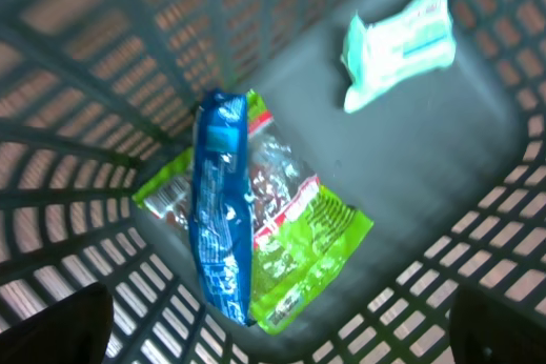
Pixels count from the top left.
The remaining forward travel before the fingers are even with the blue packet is 5.8 inches.
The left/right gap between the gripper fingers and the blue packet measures 1.6 inches left.
